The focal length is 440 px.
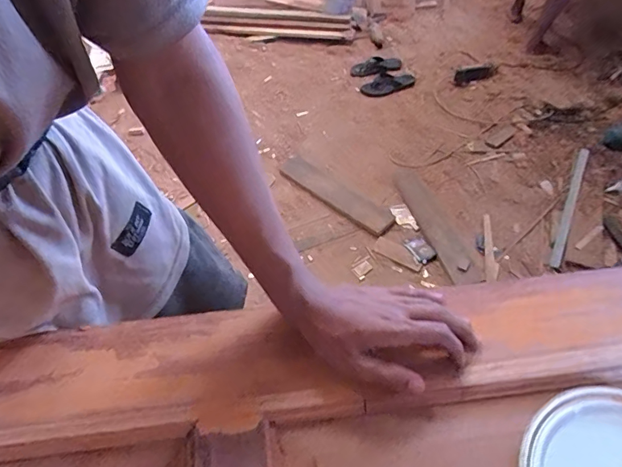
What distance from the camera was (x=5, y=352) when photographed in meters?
0.415

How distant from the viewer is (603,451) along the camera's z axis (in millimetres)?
366

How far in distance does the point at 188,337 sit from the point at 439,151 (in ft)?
5.888

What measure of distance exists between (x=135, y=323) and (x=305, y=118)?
1882 millimetres

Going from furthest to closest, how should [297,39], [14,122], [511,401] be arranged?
[297,39] > [511,401] > [14,122]

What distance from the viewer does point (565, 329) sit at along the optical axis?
0.436m

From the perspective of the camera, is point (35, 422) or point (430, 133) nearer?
point (35, 422)

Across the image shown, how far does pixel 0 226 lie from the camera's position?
34.4 cm

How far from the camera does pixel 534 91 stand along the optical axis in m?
2.337

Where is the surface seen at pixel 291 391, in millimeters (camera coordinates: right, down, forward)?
(-17, 138, 389)

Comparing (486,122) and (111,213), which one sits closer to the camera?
(111,213)

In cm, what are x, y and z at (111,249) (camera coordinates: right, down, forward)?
(-21.6, 1.7, 47.4)

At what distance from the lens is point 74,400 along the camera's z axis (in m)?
0.383

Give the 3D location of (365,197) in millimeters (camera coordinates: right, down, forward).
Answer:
(218, -146, 1781)

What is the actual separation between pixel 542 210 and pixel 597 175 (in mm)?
370

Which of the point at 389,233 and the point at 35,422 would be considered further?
the point at 389,233

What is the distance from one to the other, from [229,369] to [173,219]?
236mm

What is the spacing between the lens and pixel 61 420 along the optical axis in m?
0.374

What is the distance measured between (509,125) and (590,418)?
2068mm

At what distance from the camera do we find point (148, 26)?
0.277 meters

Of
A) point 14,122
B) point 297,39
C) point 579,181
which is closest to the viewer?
point 14,122

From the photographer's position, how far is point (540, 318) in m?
0.441

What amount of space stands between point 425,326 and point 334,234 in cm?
132.0
